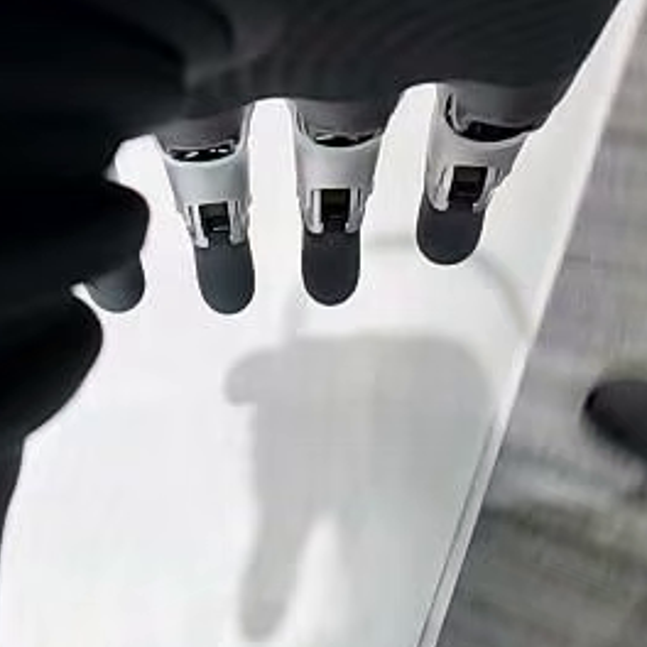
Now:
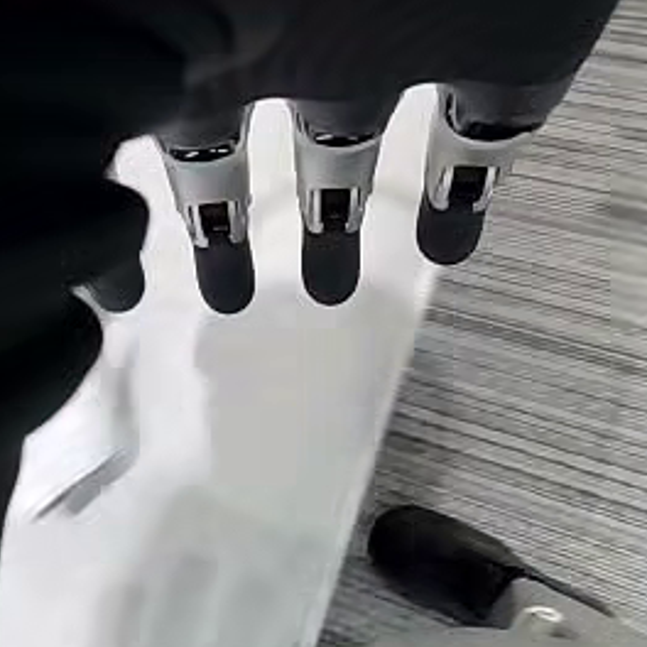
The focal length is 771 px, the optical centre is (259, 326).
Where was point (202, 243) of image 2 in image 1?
on the gripper
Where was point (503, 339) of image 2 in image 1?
out of view
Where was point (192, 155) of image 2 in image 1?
on the gripper
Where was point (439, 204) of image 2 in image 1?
on the gripper
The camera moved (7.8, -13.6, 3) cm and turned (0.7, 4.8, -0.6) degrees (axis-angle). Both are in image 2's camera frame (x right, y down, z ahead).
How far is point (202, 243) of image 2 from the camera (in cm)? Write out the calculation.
In image 1: it moves with the camera, so can't triangulate
Estimated depth ~ 17.5 cm
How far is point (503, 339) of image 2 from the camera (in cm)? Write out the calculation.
In image 1: out of view, so can't triangulate
Estimated depth ~ 61.9 cm
